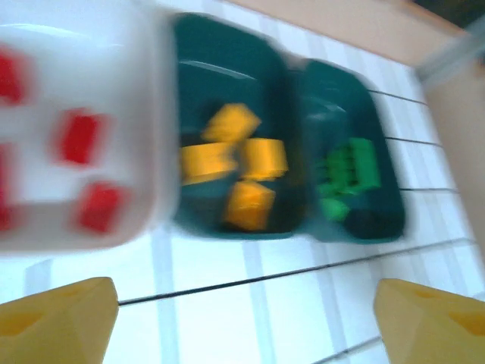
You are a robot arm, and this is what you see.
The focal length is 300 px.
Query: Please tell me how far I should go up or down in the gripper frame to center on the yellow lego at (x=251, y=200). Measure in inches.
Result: down 3.6 inches
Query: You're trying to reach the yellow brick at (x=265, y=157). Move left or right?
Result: right
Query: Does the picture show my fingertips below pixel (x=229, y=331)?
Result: no
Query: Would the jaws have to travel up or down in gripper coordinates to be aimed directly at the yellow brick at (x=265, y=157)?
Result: down
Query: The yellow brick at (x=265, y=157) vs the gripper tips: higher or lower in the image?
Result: higher
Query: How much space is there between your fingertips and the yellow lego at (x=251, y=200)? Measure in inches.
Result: 9.4 inches
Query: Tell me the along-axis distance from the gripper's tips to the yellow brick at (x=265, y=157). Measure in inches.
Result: 9.8 inches
